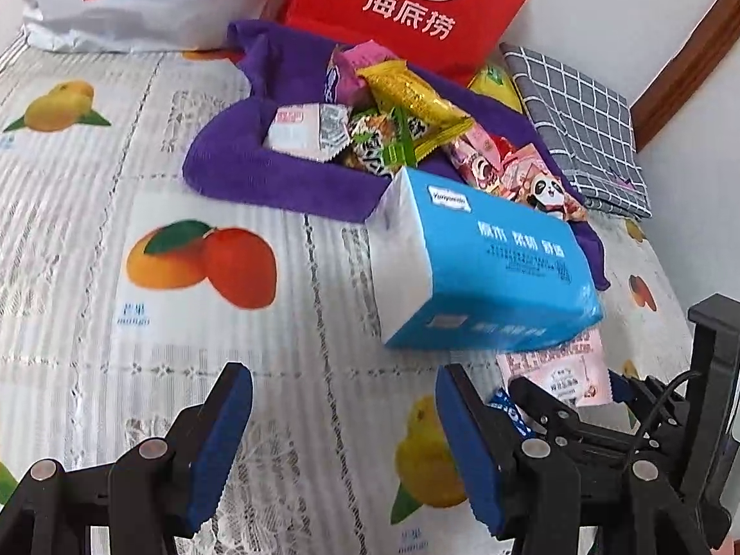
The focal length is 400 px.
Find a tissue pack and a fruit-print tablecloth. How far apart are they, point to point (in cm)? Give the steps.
Tissue pack: pixel (480, 268), depth ≈ 19.6 cm
Fruit-print tablecloth: pixel (30, 243), depth ≈ 16.5 cm
Gap in the image plane ≈ 24.1 cm
Depth gap = 19.6 - 16.5 = 3.1 cm
Total distance = √(gap in the image plane² + depth gap²) = √(24.1² + 3.1²) = 24.3 cm
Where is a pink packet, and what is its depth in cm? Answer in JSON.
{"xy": [557, 371], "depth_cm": 23.6}
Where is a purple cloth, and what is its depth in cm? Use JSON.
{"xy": [248, 159], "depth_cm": 21.5}
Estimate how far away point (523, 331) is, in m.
0.228
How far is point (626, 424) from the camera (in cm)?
25.5
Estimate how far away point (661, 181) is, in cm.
57.8
